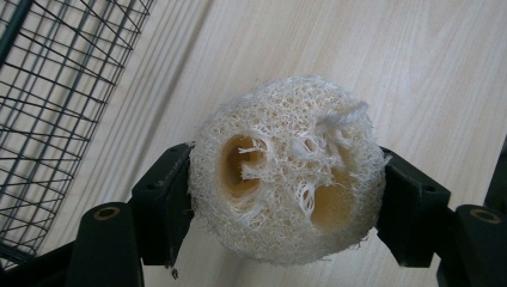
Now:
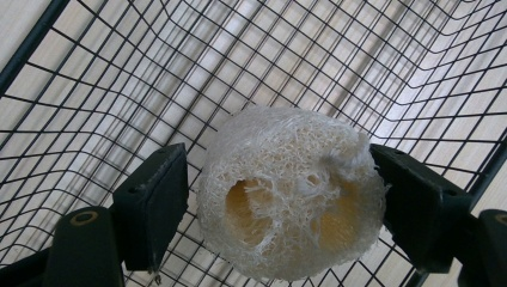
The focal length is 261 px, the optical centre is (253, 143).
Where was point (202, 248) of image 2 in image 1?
[23, 114]
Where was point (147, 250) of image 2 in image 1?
on the gripper
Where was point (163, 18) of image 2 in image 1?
out of view
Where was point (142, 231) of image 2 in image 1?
on the gripper
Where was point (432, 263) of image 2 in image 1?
on the gripper
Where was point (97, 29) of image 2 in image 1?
out of view
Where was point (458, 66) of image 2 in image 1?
out of view
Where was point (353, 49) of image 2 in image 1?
out of view
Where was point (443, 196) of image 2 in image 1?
on the gripper
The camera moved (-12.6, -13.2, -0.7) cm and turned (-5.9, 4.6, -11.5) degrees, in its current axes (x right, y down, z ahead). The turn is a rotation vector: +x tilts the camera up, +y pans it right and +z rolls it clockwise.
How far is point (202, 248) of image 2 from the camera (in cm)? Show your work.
Match in image 1: (23, 114)
Lens distortion: small
With the camera's turn undone = (23, 114) rotated by (5.9, -4.6, 11.5) degrees = (-10, 30)
Disparity in y = 30 - 248 = -218 px
Pixels from centre = 30 - 143 = -113 px
Depth = (focal length * move down - pixels from centre * move ahead) / disparity = (261 * (-13.2) - (-113) * (-0.7)) / (-218) = (-3445.2 - 79.1) / (-218) = -3524.3 / (-218) = 16.2 cm
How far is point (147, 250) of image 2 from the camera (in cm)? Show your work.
Match in image 1: it moves with the camera, so can't triangulate
Depth by eye ≈ 6.7 cm
